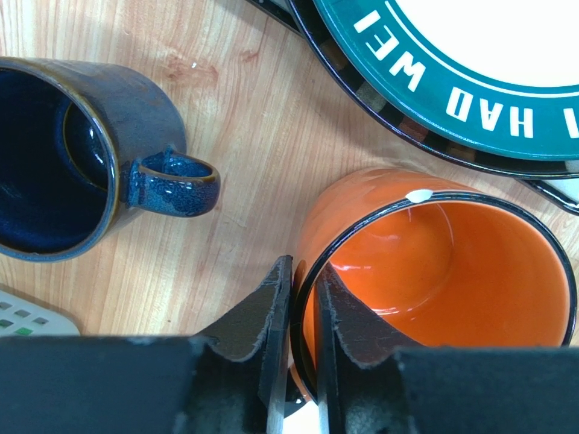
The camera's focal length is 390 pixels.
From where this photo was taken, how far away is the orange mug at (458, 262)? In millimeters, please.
181 millimeters.
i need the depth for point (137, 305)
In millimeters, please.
233 millimeters.
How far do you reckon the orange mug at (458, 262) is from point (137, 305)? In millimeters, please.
179 millimeters.
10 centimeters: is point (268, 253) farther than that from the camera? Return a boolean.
True
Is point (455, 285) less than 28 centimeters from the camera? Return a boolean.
True
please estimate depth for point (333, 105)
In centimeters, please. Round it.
18 centimeters.
